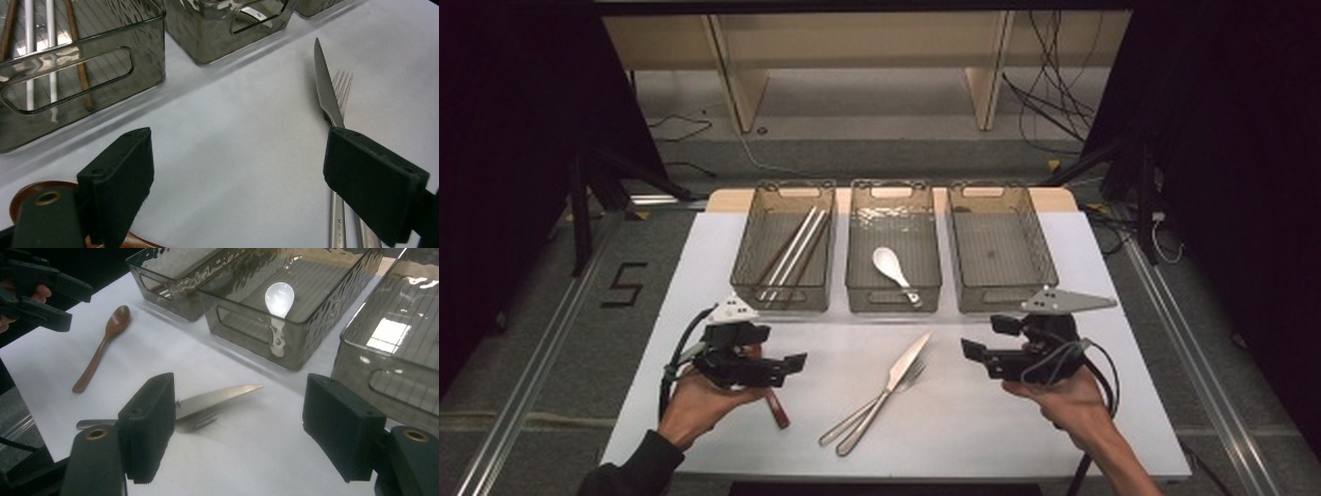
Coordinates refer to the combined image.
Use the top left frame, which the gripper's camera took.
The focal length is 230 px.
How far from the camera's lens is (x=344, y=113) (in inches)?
9.88

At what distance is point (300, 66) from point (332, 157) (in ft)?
0.694

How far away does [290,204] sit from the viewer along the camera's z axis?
7.57 inches

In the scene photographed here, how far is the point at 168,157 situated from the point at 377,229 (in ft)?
0.508

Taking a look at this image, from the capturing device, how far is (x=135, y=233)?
0.164 meters

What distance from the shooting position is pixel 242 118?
0.228 metres

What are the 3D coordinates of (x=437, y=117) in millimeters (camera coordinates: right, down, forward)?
(261, -8, 271)

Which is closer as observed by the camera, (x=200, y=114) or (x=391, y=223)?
(x=391, y=223)

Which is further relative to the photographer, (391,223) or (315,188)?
(315,188)

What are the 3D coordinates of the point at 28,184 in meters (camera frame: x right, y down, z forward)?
(-0.141, 0.044, 0.168)

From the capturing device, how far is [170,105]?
8.76 inches

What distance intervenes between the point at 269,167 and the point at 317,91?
116mm

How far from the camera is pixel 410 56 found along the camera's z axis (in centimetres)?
32.6

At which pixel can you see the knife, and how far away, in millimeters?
[328,92], 240 millimeters

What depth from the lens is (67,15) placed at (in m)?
0.257

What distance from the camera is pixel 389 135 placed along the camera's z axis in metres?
0.246

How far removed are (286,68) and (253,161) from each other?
0.427ft

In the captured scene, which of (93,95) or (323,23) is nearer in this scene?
(93,95)
